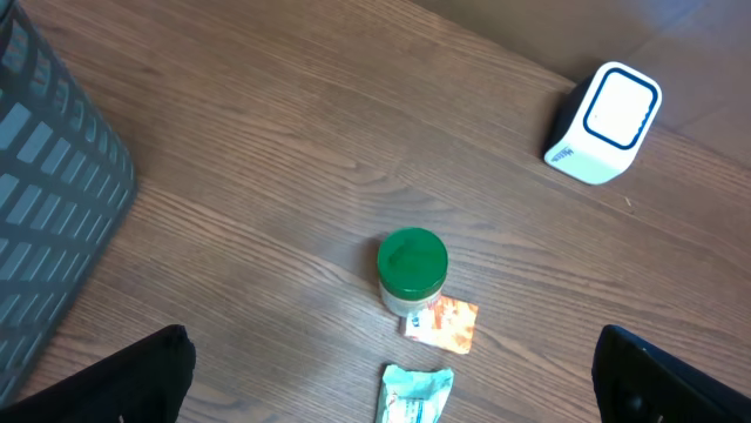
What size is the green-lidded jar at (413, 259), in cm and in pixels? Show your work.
Actual size ≈ 8.2 cm
Edge pixels: (413, 228), (413, 311)
Apparent size = 311 − 228 = 83 px
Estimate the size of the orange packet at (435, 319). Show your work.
Actual size ≈ 6.9 cm
Edge pixels: (412, 313), (473, 331)
Apparent size = √((473 − 412)² + (331 − 313)²) = 64 px
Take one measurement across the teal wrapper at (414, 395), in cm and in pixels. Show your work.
Actual size ≈ 6.6 cm
Edge pixels: (380, 393), (446, 398)
Apparent size = √((446 − 380)² + (398 − 393)²) = 66 px
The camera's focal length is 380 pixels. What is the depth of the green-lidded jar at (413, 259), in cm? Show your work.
Distance = focal length × actual size / apparent size = 380 × 8.2 / 83 = 37.5 cm
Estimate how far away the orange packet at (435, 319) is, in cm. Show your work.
Distance = focal length × actual size / apparent size = 380 × 6.9 / 64 = 41.0 cm
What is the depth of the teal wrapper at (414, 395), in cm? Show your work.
Distance = focal length × actual size / apparent size = 380 × 6.6 / 66 = 38.0 cm
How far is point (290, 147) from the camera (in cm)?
45.1
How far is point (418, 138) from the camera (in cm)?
48.2
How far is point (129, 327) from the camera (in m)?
0.379
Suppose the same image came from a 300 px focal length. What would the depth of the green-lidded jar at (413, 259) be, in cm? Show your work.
Distance = focal length × actual size / apparent size = 300 × 8.2 / 83 = 29.6 cm
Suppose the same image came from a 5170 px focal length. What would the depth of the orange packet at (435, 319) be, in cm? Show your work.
Distance = focal length × actual size / apparent size = 5170 × 6.9 / 64 = 557.4 cm
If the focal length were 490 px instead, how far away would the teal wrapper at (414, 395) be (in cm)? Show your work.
Distance = focal length × actual size / apparent size = 490 × 6.6 / 66 = 49.0 cm
